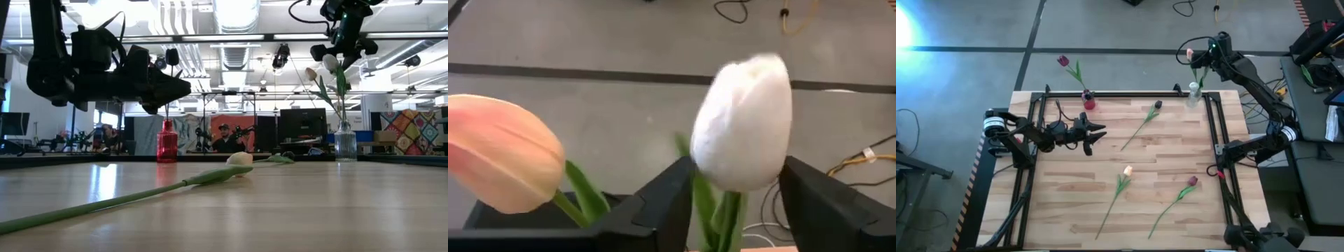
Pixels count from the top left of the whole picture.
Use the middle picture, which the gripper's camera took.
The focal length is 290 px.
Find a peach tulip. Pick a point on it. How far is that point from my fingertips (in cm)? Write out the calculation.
Where the fingertips would meet: pixel (744, 170), depth ≈ 10.9 cm
Peach tulip: pixel (496, 151), depth ≈ 9.4 cm
Ahead = object depth − fingertip depth = 9.4 − 10.9 = -1.5 cm
Right of the fingertips ≈ -8.3 cm
Down from the fingertips ≈ -0.9 cm
Distance = √(ahead² + right² + down²) = √((-1.5)² + (-8.3)² + (-0.9)²) = 8.5 cm
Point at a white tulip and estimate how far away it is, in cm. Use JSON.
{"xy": [744, 128], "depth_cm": 9.2}
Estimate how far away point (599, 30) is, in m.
1.805
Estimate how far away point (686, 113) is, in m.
1.523
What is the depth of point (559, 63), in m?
1.621
